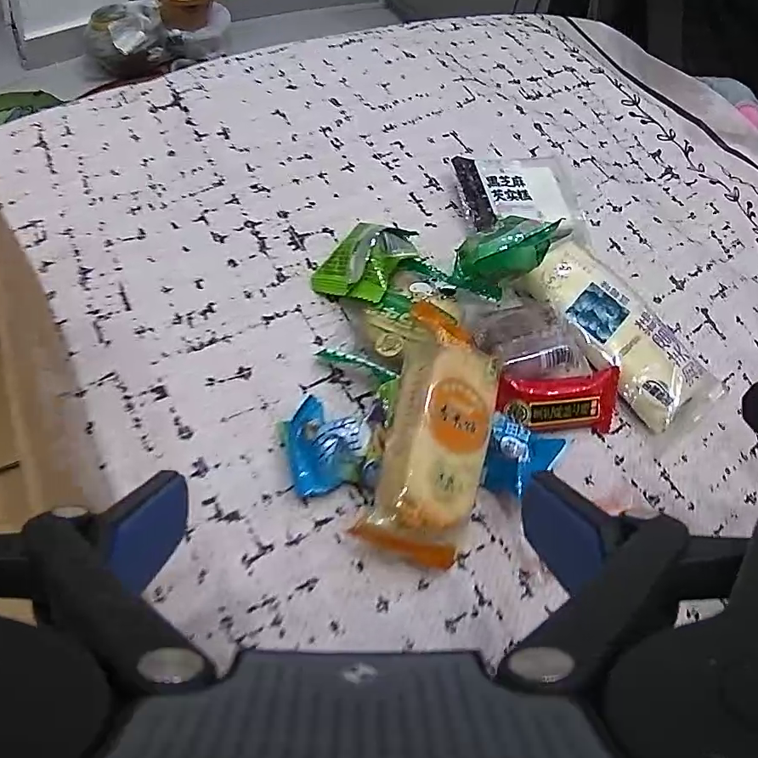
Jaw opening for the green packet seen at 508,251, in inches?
About 1.2 in across.

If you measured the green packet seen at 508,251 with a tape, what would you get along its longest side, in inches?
close to 2.1 in

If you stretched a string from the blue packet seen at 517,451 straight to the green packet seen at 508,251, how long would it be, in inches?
About 4.0 in, straight-line.

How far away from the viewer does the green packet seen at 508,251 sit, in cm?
Around 30.8 cm.

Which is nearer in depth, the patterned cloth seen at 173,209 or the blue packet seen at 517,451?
I'd say the blue packet.

